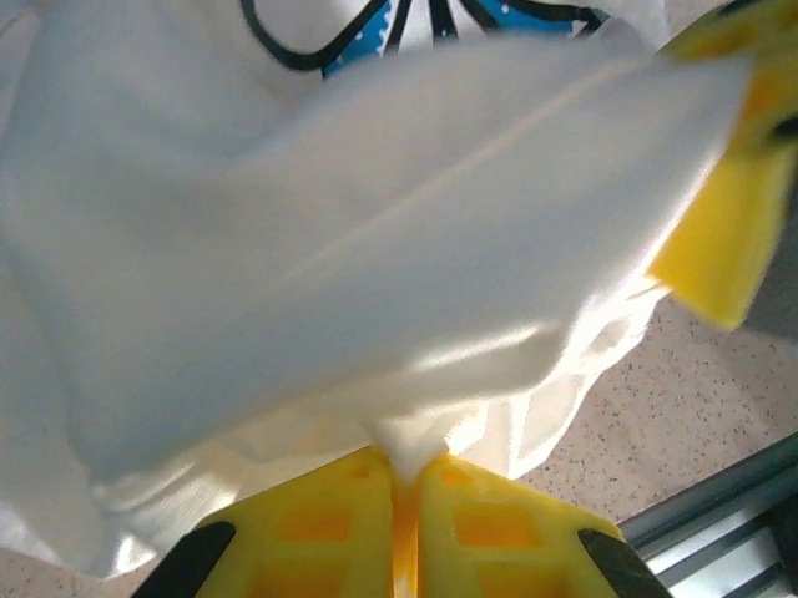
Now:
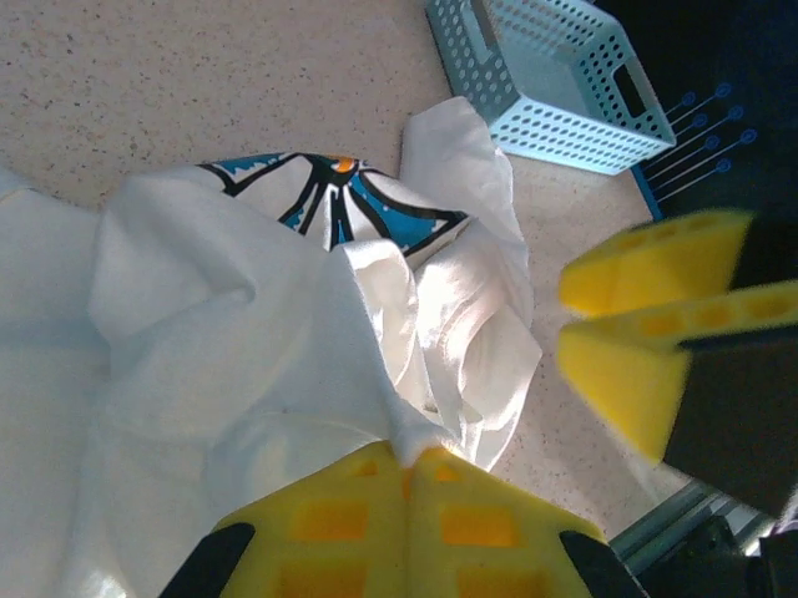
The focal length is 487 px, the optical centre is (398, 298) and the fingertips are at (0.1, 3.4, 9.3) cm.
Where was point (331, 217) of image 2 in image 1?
[431, 26]
